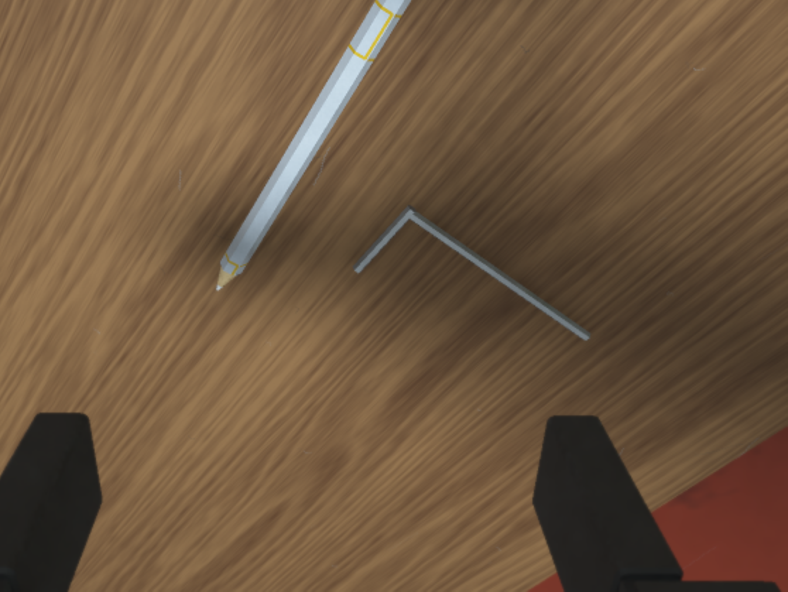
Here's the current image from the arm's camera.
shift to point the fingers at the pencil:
0.005 metres to the right; 0.042 metres up.
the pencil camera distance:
0.171 metres.
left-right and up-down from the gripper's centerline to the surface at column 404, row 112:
0.022 metres to the right; 0.035 metres up.
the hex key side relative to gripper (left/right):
Right.
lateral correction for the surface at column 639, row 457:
Right.
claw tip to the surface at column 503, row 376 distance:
0.125 metres.
